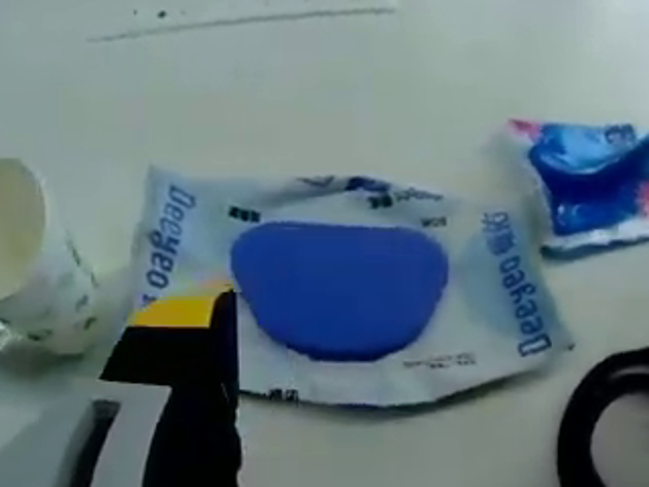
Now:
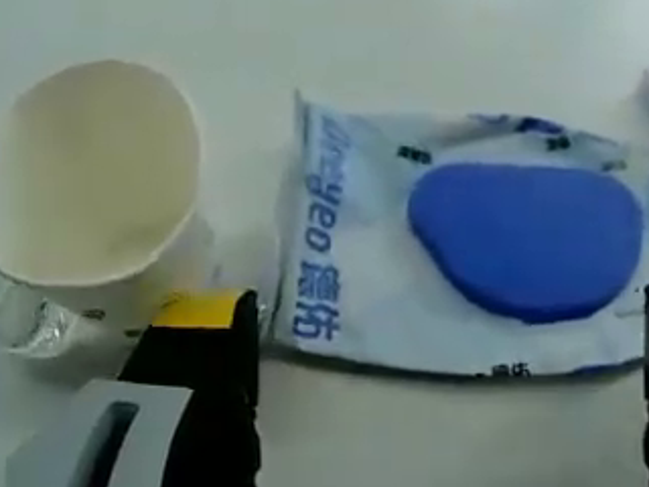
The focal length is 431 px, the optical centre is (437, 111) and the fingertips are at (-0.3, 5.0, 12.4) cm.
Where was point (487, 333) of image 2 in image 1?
[278, 364]
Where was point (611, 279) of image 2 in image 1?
[404, 329]
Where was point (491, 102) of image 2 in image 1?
[331, 163]
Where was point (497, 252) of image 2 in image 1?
[295, 299]
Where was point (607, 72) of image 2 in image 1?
[474, 121]
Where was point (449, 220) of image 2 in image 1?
[259, 271]
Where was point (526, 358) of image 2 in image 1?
[297, 386]
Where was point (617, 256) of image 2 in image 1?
[413, 309]
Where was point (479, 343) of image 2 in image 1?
[270, 371]
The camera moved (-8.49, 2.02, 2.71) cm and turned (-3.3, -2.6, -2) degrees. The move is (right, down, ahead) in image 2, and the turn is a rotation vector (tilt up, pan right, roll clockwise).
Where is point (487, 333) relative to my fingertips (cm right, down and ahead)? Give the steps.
Same point in image 1: (278, 364)
Lens distortion: too large to triangulate
Estimated depth: about 13.9 cm
Right of the camera: about 1.8 cm
Down from the camera: about 8.0 cm
From the fingertips = (right, down, depth) - fingertips = (1.8, 8.0, 13.9) - (-0.3, 5.0, 12.4) = (2.1, 3.0, 1.5) cm
Would the fingertips close on that exact spot? no
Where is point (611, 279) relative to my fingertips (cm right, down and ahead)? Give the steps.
Same point in image 1: (404, 329)
Lens distortion: too large to triangulate
Estimated depth: about 16.1 cm
Right of the camera: about 7.3 cm
Down from the camera: about 7.1 cm
From the fingertips = (right, down, depth) - fingertips = (7.3, 7.1, 16.1) - (-0.3, 5.0, 12.4) = (7.6, 2.1, 3.7) cm
Would the fingertips close on that exact spot? no
